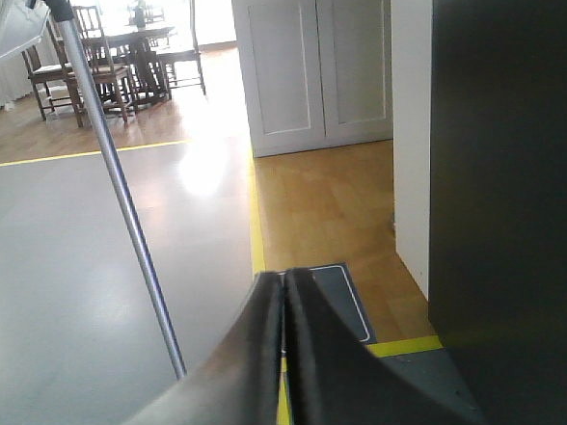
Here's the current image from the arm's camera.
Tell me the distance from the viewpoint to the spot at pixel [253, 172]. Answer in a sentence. In camera coordinates, the spot at pixel [253, 172] has a depth of 2.76 meters.
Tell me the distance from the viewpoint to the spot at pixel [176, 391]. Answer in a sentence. In camera coordinates, the spot at pixel [176, 391] has a depth of 0.07 meters.
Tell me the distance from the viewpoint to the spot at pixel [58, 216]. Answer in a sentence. In camera coordinates, the spot at pixel [58, 216] has a depth of 2.59 meters.
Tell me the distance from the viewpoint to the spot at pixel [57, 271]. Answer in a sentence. In camera coordinates, the spot at pixel [57, 271] has a depth of 2.07 meters.
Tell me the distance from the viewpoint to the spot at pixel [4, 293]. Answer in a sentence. In camera coordinates, the spot at pixel [4, 293] has a depth of 1.96 meters.
